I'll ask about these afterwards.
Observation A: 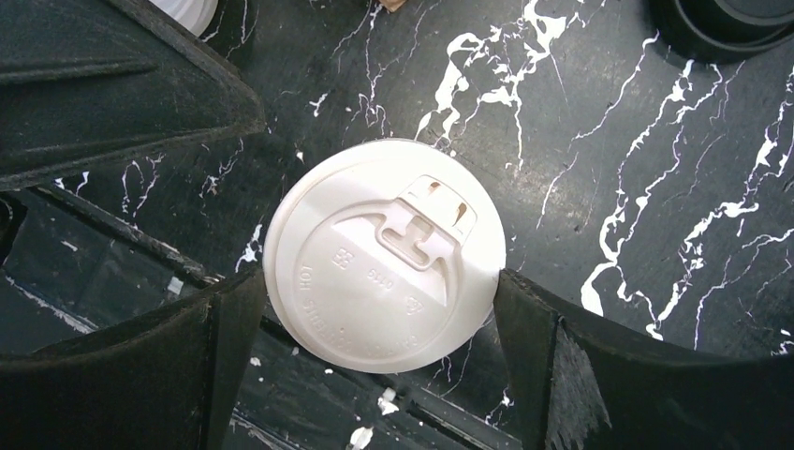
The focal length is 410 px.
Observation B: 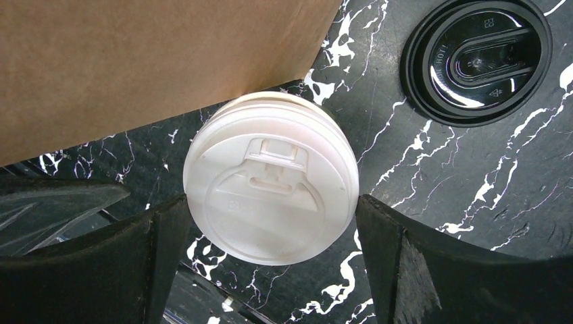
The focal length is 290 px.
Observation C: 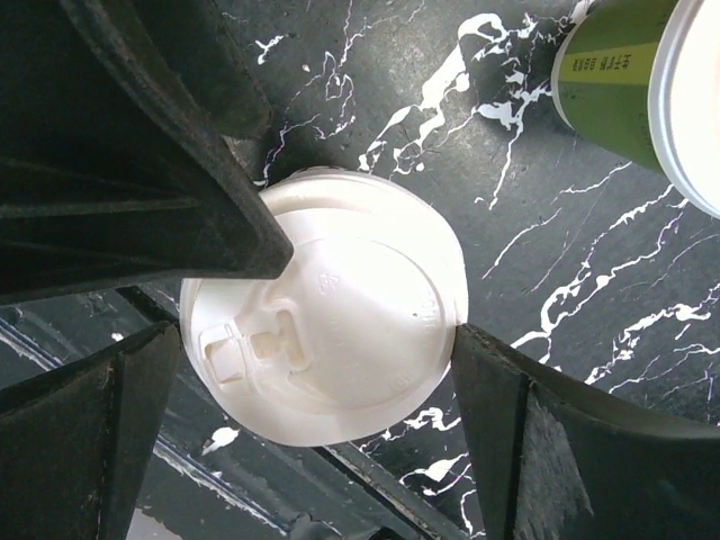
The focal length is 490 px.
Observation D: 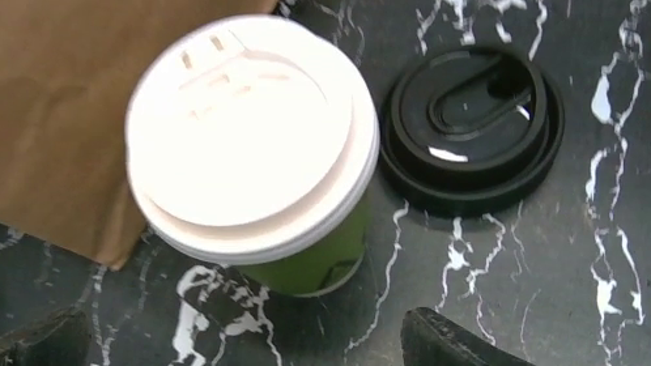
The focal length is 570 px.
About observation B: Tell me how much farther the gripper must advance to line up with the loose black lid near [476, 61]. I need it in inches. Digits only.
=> 3.5
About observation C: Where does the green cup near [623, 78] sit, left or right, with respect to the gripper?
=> right
